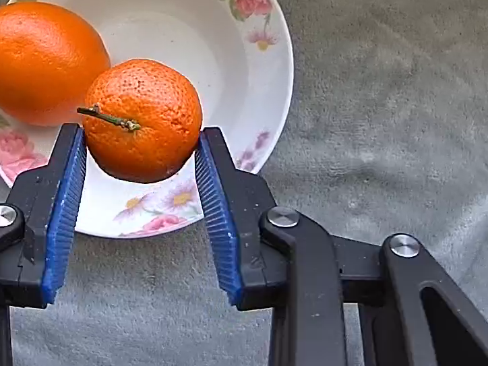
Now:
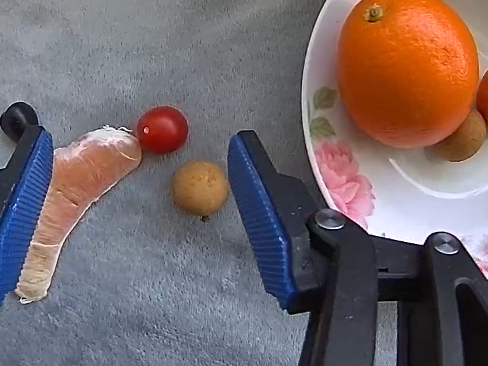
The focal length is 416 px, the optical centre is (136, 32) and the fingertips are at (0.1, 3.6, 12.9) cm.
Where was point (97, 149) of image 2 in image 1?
out of view
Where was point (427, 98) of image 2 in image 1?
[14, 81]
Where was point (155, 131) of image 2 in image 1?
out of view
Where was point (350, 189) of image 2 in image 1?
[23, 163]
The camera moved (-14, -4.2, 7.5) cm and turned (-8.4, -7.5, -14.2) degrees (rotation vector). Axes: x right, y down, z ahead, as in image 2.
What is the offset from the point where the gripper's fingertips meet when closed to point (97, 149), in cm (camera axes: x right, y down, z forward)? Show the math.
In image 1: out of view, so can't triangulate
Depth by eye ≈ 20.1 cm
Right of the camera ≈ -1.9 cm
Down from the camera ≈ 5.9 cm
Offset = (right, down, depth) - fingertips = (-1.9, 5.9, 20.1) - (0.1, 3.6, 12.9) = (-2.0, 2.3, 7.2) cm
Between the fingers? no
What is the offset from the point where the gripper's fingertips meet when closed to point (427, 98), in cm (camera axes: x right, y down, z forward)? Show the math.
In image 1: (14, 81)
Lens distortion: too large to triangulate
Depth by eye ≈ 12.5 cm
Right of the camera ≈ 10.8 cm
Down from the camera ≈ 2.4 cm
Offset = (right, down, depth) - fingertips = (10.8, 2.4, 12.5) - (0.1, 3.6, 12.9) = (10.7, -1.2, -0.4) cm
Between the fingers? no
